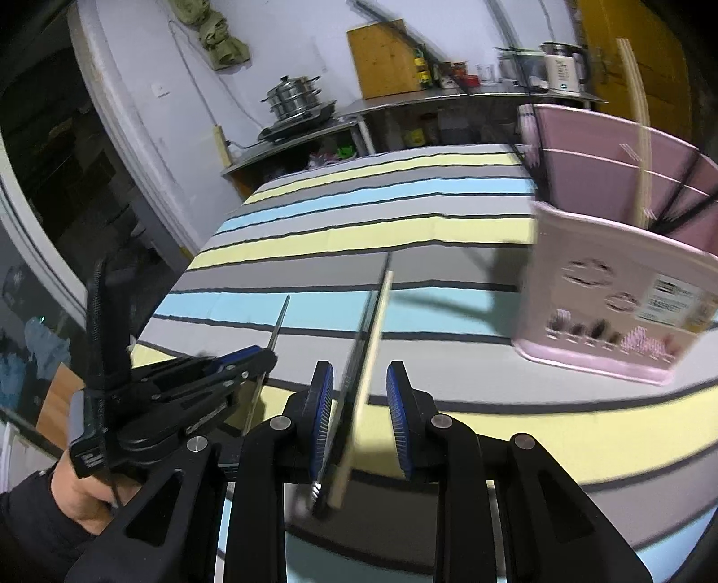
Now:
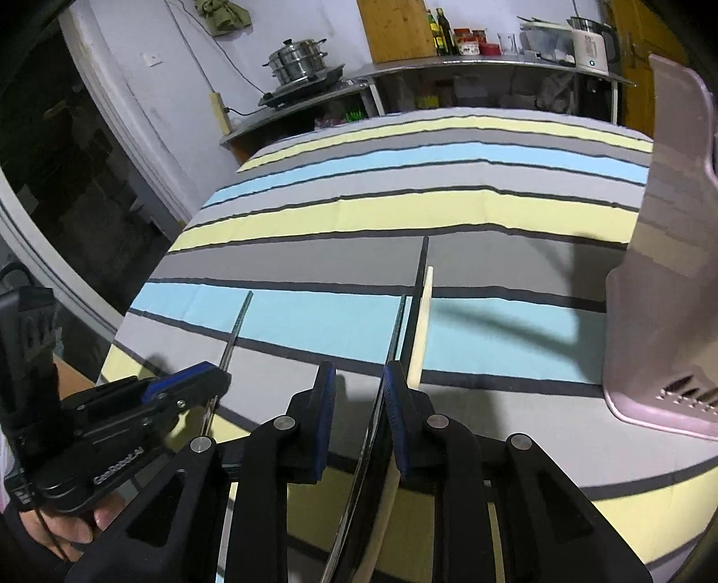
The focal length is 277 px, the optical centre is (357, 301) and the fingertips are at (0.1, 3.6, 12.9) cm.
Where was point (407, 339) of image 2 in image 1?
[372, 315]
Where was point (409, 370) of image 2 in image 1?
[372, 333]
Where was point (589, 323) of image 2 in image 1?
[502, 299]
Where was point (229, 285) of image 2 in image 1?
[247, 292]
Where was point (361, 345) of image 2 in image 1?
[342, 321]
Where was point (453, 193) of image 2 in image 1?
[412, 220]
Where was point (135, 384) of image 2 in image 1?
[192, 361]
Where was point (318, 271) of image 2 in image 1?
[314, 278]
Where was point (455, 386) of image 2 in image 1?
[402, 340]
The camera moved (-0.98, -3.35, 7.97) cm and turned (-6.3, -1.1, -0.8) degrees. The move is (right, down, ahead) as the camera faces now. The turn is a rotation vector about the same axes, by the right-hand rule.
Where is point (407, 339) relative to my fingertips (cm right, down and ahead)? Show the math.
Match in image 1: (372, 315)
Lens distortion: small
Without the rotation = (372, 315) rotated by (6.3, 1.1, 0.8) degrees = (377, 285)
Disparity in y = 285 - 339 = -54 px
Pixels from centre = 285 - 301 = -16 px
Depth = (focal length · move down - pixels from centre · move ahead) / disparity = (277 · (-3.35) - (-16) · 7.97) / (-54) = (-927.95 - (-127.52)) / (-54) = -800.43 / (-54) = 14.8 cm
Right of the camera = (x - centre x) · depth / focal length = (407 - 357) · 14.8 / 277 = 2.7 cm
Down from the camera = (y - centre y) · depth / focal length = (339 - 301) · 14.8 / 277 = 2.0 cm
Offset = (right, down, depth) - fingertips = (2.7, 2.0, 14.8) - (0.1, 3.6, 12.9) = (2.6, -1.6, 1.9) cm
Would closing now pinch that exact spot? no
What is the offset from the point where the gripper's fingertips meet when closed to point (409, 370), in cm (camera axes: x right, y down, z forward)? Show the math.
Match in image 1: (372, 333)
Lens distortion: small
Without the rotation = (372, 333) rotated by (6.3, 1.1, 0.8) degrees = (377, 303)
Disparity in y = 303 - 370 = -67 px
Pixels from centre = 303 - 301 = 2 px
Depth = (focal length · move down - pixels from centre · move ahead) / disparity = (277 · (-3.35) - 2 · 7.97) / (-67) = (-927.95 - 15.94) / (-67) = -943.89 / (-67) = 14.1 cm
Right of the camera ≈ 2.8 cm
Down from the camera ≈ 3.6 cm
Offset = (right, down, depth) - fingertips = (2.8, 3.6, 14.1) - (0.1, 3.6, 12.9) = (2.7, 0.0, 1.2) cm
Would closing now pinch that exact spot? maybe
